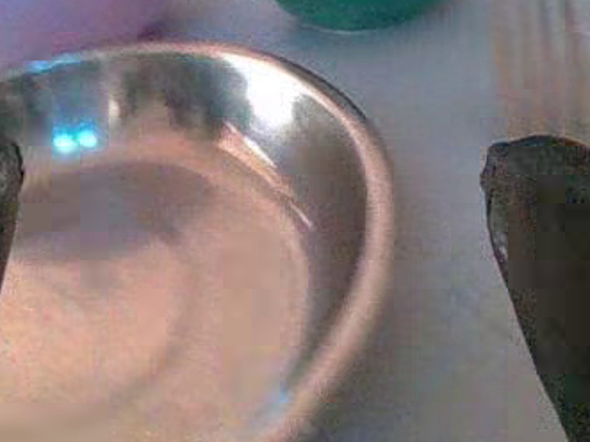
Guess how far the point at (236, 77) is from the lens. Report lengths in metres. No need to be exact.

~0.18 metres

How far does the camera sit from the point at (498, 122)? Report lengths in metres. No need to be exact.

~0.19 metres

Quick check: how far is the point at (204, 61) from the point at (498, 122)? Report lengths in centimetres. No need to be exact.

~8 centimetres

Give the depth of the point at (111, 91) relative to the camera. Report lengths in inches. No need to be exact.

~8 inches

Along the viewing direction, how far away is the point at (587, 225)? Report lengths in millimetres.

~78 millimetres

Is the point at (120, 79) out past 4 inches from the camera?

yep

